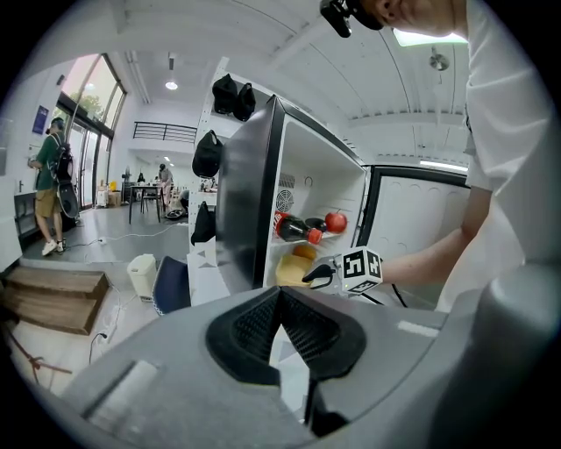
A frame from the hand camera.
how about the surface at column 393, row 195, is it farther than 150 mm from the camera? yes
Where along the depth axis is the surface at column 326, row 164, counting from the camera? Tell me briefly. About 402 mm.
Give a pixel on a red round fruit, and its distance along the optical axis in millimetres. column 335, row 221, 434 mm
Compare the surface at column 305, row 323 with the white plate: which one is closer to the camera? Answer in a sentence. I can't tell, because I don't see any white plate.
